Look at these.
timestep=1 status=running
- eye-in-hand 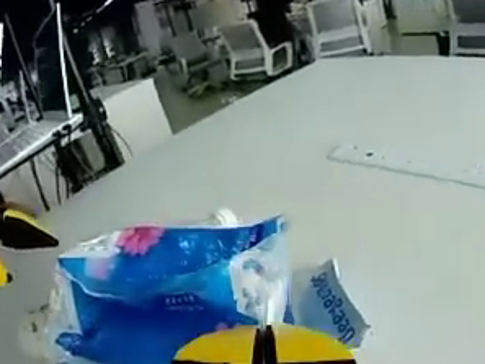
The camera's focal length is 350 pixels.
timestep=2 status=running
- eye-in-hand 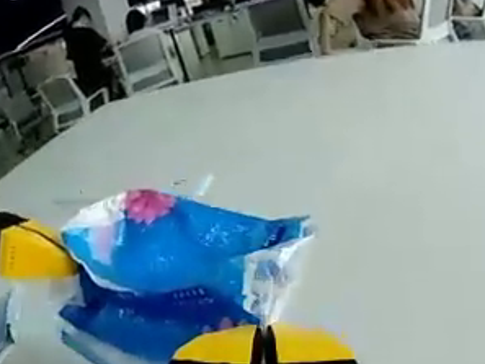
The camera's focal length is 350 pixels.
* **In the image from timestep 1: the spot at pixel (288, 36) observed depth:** 326 centimetres
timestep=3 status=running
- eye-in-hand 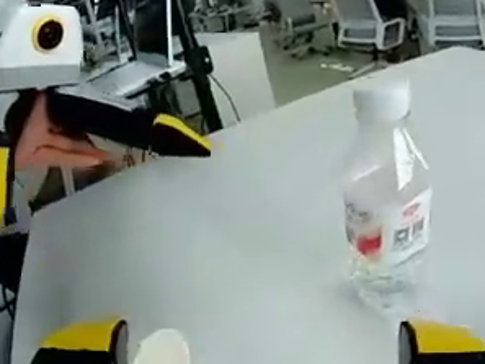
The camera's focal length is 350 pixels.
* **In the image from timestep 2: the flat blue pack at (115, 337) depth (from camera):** 15 centimetres
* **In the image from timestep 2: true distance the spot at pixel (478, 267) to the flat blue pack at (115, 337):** 24 centimetres
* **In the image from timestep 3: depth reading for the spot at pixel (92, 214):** 50 centimetres
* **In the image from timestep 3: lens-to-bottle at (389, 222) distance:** 19 centimetres
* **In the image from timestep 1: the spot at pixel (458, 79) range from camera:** 64 centimetres
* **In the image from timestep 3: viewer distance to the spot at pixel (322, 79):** 339 centimetres
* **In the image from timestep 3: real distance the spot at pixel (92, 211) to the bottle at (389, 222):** 46 centimetres
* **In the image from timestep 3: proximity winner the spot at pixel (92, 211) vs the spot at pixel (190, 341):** The spot at pixel (190, 341)
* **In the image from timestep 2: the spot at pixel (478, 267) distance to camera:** 20 centimetres
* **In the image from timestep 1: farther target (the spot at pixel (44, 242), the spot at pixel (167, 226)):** The spot at pixel (167, 226)
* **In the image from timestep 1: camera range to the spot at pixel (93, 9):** 474 centimetres
